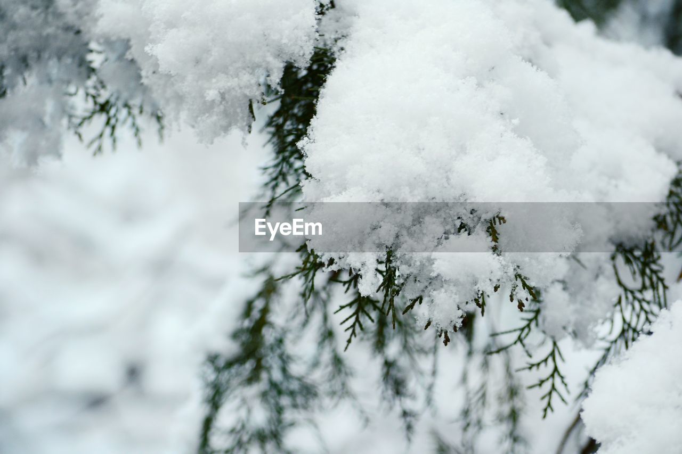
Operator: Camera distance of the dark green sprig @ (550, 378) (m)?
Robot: 0.243
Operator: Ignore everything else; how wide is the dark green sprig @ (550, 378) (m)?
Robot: 0.021
